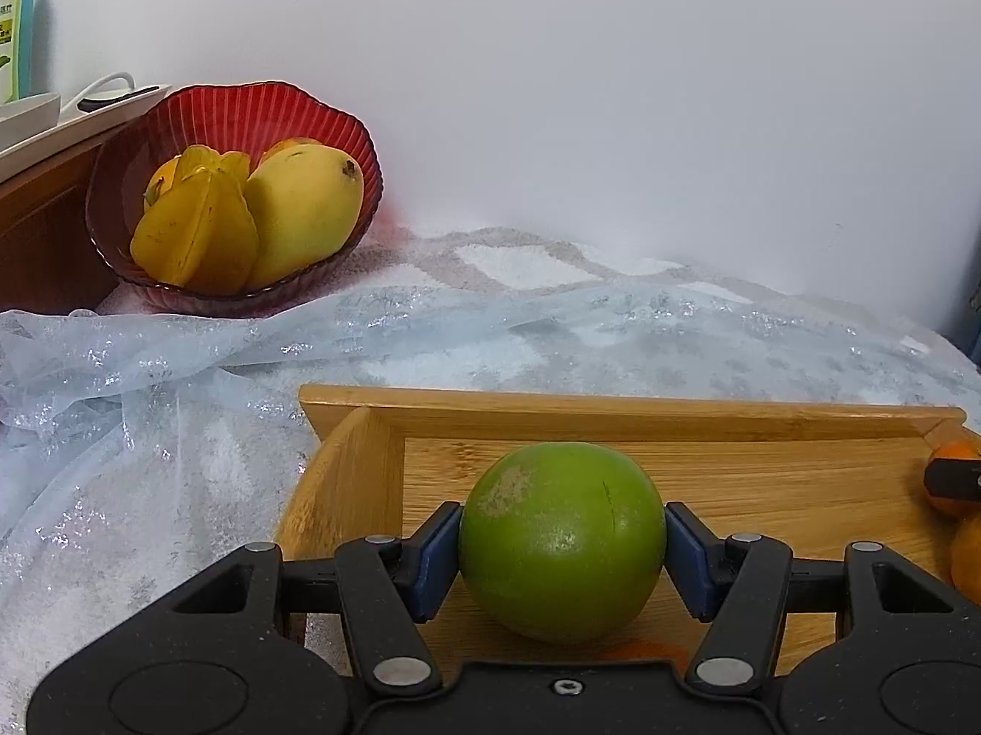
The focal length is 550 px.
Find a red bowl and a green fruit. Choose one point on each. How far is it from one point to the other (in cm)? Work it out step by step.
Red bowl: at (247, 119), depth ≈ 34.9 cm
Green fruit: at (563, 538), depth ≈ 11.9 cm
Offset across the image ≈ 35.0 cm
Depth offset = 34.9 - 11.9 = 23.0 cm
Total distance = sqrt(offset across the image^2 + depth offset^2) = sqrt(35.0^2 + 23.0^2) = 41.9 cm
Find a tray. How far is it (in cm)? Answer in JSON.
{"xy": [821, 478], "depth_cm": 24.4}
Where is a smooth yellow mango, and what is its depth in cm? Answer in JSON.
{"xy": [304, 198], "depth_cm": 28.1}
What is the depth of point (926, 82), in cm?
44.2
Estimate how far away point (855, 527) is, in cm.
22.1
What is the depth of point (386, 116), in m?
0.433
